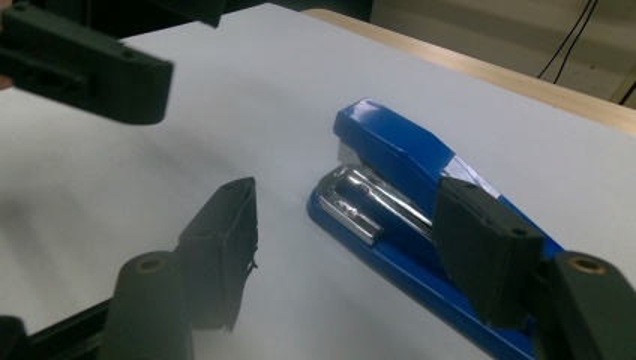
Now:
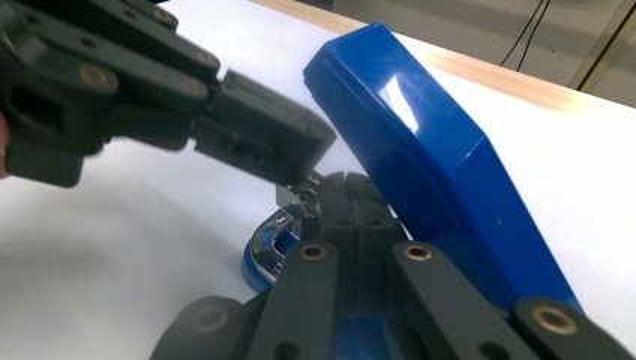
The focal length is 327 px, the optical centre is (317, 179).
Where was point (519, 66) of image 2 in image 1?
[556, 80]
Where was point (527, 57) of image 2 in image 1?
[564, 72]
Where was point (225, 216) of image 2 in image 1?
[293, 174]
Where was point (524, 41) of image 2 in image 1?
[561, 57]
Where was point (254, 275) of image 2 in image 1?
[318, 210]
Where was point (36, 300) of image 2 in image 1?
[165, 218]
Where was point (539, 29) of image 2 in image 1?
[576, 46]
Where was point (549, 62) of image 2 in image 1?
[587, 78]
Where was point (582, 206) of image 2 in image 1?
[583, 186]
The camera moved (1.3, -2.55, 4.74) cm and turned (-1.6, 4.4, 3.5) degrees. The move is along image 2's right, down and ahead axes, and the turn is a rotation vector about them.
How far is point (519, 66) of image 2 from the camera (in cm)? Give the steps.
Match in image 1: (556, 80)
Lens distortion: small
With the camera's turn undone = (556, 80) rotated by (1.6, -4.4, -3.5) degrees = (515, 62)
Parallax in x = 515 - 519 = -4 px, too small to triangulate
Estimated depth ≈ 117.8 cm
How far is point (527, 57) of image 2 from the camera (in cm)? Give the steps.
Match in image 1: (564, 72)
Lens distortion: small
With the camera's turn undone = (564, 72) rotated by (1.6, -4.4, -3.5) degrees = (522, 54)
Parallax in x = 522 - 527 = -5 px, too small to triangulate
Estimated depth ≈ 115.2 cm
